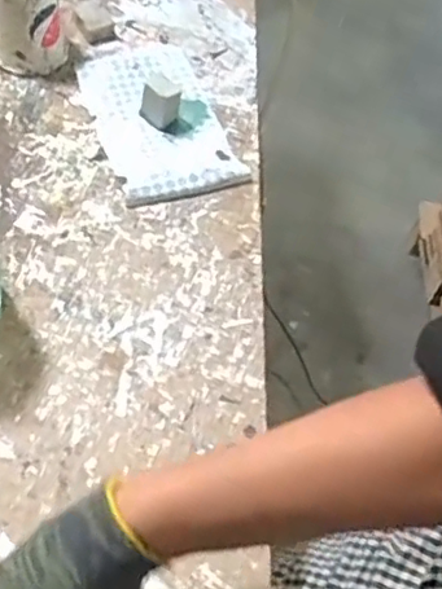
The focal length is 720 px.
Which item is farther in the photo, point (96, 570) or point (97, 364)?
point (97, 364)

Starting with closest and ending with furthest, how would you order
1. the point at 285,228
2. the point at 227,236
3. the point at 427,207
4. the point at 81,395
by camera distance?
the point at 81,395 → the point at 227,236 → the point at 427,207 → the point at 285,228

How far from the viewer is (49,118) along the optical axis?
747mm

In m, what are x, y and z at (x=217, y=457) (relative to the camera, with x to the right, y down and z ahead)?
(-0.002, 0.090, 0.409)

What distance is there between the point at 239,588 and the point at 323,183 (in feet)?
5.860

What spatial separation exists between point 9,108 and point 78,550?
1.693 feet

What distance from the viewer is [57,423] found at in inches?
22.25

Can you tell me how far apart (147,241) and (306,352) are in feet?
3.273

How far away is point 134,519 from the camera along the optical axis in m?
0.390

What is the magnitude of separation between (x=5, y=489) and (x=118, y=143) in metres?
0.362

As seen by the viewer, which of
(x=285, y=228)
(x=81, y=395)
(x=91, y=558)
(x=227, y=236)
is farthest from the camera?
(x=285, y=228)

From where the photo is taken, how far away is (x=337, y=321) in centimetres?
167.4

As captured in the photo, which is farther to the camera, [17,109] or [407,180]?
[407,180]

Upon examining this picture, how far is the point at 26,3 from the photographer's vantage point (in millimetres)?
710

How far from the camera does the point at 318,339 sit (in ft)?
5.360

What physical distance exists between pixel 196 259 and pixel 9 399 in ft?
0.674

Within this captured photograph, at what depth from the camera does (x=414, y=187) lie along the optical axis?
222.1 centimetres

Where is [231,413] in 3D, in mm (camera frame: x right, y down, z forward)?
(8, 94, 584)

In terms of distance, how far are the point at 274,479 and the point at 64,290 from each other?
0.303 meters

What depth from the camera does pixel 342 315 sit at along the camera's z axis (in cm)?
168.9

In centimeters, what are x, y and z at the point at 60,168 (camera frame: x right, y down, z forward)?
(-16.1, -12.6, 70.9)

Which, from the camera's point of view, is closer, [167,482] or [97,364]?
[167,482]

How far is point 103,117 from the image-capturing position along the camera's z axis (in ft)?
2.463
